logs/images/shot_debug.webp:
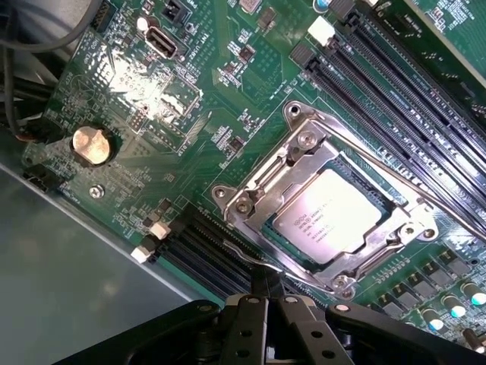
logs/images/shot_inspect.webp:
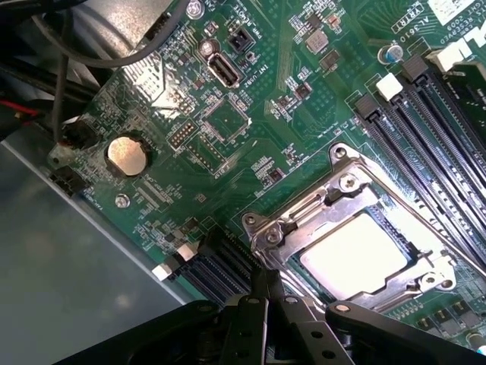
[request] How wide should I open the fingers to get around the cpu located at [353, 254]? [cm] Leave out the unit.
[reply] 4.3
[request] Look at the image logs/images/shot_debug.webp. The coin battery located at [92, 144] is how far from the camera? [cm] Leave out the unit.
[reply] 15.2
